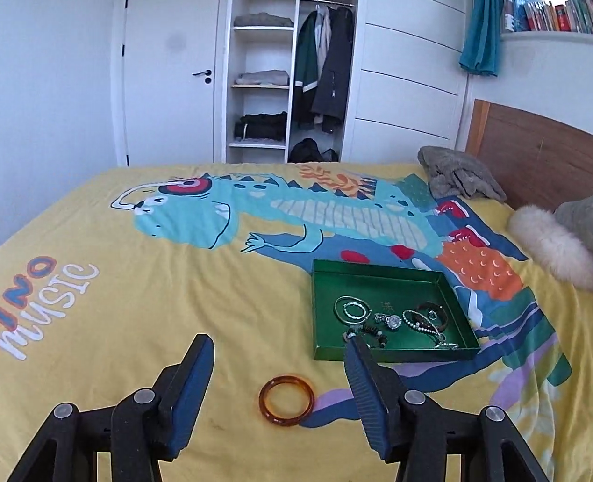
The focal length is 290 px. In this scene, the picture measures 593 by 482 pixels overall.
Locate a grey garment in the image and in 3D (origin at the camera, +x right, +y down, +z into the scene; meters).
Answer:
[457,173], at (0.580, -0.251, 0.905)

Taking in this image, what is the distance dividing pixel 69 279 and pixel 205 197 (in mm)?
496

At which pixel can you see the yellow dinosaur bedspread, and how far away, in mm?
(132, 283), 498 mm

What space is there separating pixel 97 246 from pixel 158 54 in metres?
2.002

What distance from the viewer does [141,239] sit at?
0.629 meters

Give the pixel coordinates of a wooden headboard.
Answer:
(553, 152)

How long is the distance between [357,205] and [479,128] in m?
1.004

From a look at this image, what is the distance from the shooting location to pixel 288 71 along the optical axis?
1.807 meters

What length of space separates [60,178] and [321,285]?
1.998 m

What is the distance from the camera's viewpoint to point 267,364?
39.3 centimetres

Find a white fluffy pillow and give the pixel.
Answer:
(553, 248)

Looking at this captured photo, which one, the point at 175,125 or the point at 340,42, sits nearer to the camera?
the point at 340,42

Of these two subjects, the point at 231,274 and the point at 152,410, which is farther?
the point at 231,274

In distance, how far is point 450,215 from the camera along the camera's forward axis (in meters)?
0.854

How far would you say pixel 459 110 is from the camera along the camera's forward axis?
1468 mm

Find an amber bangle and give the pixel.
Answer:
(286, 399)

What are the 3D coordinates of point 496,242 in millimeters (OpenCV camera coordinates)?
(556, -7, 657)

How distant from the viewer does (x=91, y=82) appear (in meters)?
1.566

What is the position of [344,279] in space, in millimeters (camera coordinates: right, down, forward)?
(97, 78, 577)

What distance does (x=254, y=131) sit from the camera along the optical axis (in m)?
1.737

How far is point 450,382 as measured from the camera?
38.0 cm

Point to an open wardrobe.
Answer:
(291, 63)
